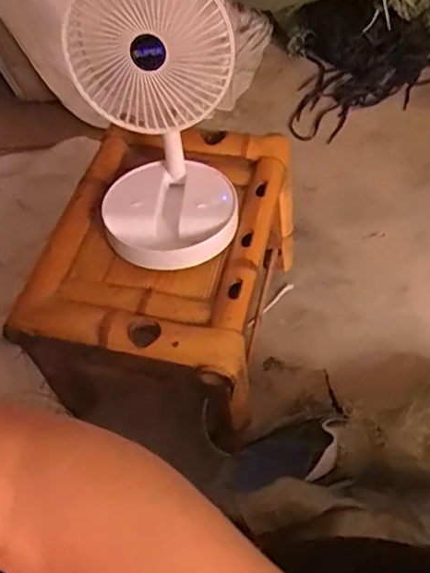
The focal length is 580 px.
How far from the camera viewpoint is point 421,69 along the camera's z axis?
4.185 ft

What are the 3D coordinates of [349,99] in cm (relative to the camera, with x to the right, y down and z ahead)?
(28.6, -39.9, 122.8)

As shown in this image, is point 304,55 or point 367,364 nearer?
point 367,364

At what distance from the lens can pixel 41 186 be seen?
1156mm

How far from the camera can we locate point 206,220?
0.705 metres

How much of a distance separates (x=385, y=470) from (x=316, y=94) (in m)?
0.853

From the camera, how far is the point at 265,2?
1.115m

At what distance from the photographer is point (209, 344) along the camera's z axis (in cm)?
61.1

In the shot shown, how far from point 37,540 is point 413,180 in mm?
994

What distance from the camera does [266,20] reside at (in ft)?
4.583

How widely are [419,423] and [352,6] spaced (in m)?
0.925

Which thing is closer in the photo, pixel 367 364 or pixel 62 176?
pixel 367 364

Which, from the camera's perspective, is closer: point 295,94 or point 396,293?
point 396,293

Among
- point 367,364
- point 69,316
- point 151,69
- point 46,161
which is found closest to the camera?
point 151,69

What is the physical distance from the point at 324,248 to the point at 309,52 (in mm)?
545

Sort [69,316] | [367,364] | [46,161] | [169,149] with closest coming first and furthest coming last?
[69,316], [169,149], [367,364], [46,161]

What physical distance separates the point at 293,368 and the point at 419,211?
392 millimetres

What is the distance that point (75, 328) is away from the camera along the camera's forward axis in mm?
631

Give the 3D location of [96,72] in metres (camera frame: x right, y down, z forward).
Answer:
(-0.118, -0.213, 0.578)

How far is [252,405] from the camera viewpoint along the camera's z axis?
852mm

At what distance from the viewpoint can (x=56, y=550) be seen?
0.754 feet

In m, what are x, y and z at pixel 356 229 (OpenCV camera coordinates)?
(0.251, -0.101, 1.023)

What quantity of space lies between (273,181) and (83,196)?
247 mm
